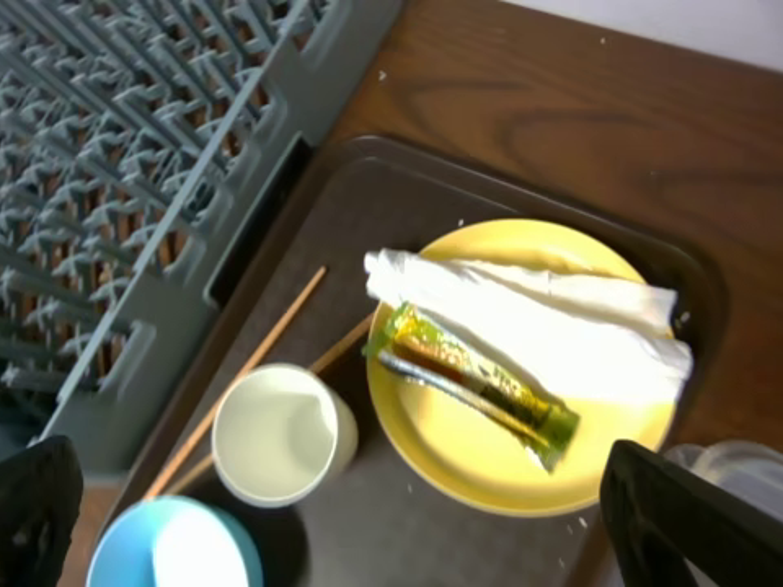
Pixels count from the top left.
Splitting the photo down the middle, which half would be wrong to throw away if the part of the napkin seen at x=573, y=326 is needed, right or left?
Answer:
right
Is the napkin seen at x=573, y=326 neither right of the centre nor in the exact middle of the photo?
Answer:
no
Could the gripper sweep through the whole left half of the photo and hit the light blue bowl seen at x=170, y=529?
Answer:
yes
